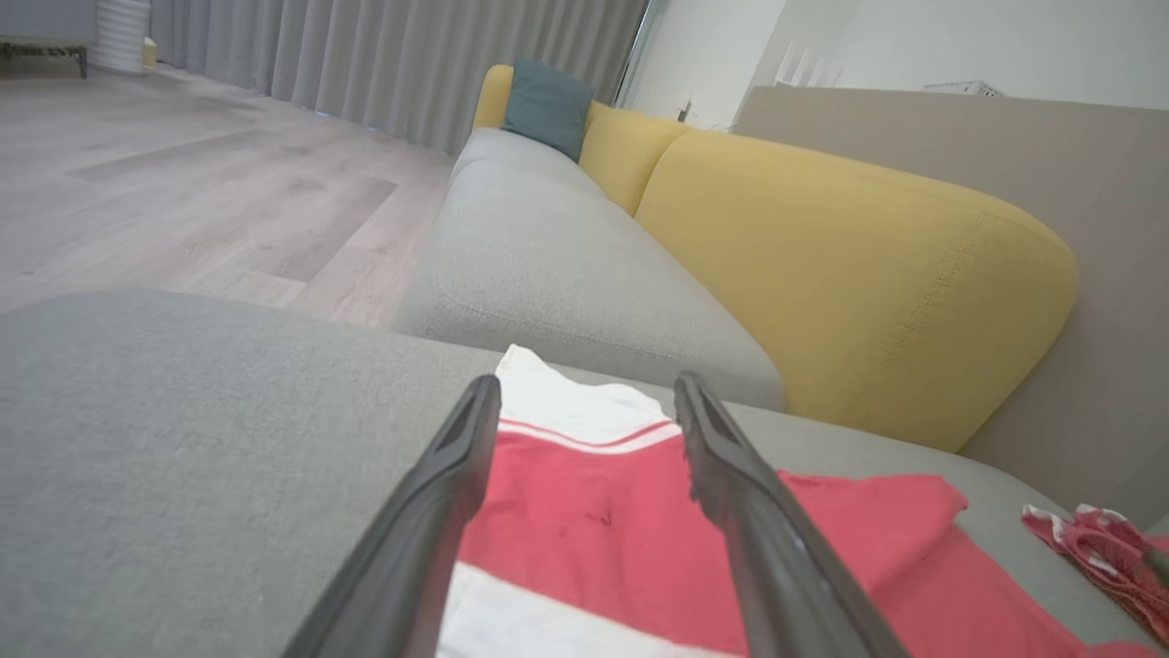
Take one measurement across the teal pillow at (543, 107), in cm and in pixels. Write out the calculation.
Real size ≈ 42.7 cm
Opposite edges: (509, 100), (585, 117)
Apparent size = sqrt((585 - 509)^2 + (117 - 100)^2) = 78 px
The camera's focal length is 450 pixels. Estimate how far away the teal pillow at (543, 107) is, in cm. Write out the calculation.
Distance = focal length * real size / apparent size = 450 * 42.7 / 78 = 246.3 cm
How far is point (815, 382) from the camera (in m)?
0.690
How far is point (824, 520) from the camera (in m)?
0.291
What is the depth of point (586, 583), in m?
0.191
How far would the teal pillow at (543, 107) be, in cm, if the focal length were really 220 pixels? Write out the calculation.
Distance = focal length * real size / apparent size = 220 * 42.7 / 78 = 120.4 cm
